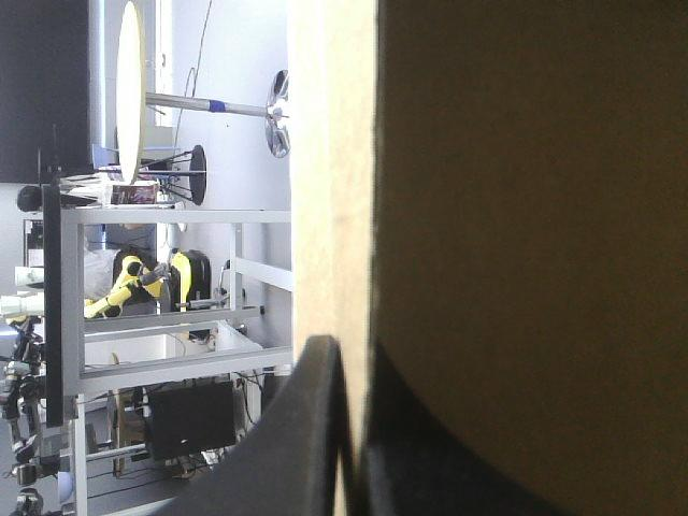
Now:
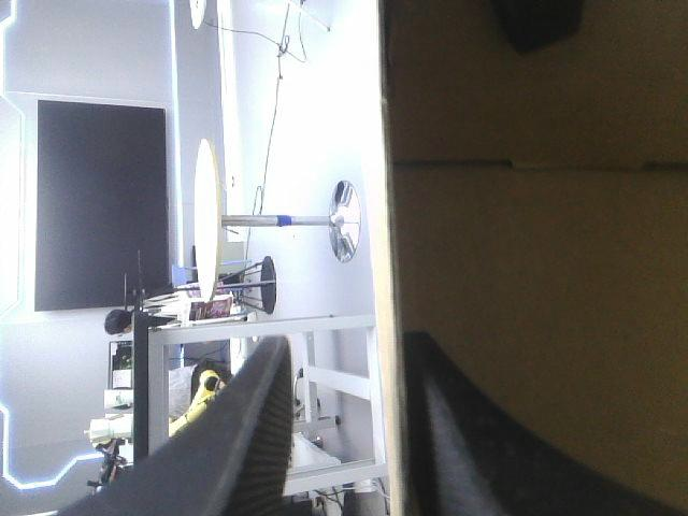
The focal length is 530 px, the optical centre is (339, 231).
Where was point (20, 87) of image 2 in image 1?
out of view
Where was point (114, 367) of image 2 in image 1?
[29, 245]
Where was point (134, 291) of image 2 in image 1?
[50, 168]
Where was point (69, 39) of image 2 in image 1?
out of view
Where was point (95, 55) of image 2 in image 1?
out of view
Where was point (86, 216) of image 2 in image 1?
out of view
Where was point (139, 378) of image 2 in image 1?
[51, 258]
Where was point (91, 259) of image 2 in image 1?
[0, 130]
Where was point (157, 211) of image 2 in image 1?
[76, 83]
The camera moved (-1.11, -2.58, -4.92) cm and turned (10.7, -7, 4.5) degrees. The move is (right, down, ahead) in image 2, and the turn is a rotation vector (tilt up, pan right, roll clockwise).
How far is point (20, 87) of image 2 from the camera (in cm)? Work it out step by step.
In image 1: out of view, so can't triangulate
Estimated depth ~ 456.6 cm
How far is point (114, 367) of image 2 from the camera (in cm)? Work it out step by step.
In image 1: (29, 245)
Lens distortion: small
Without the rotation = (29, 245) rotated by (-10.7, 7, -4.5) degrees = (110, 363)
Parallax in x = 110 - 114 = -4 px, too small to triangulate
Estimated depth ~ 486.2 cm
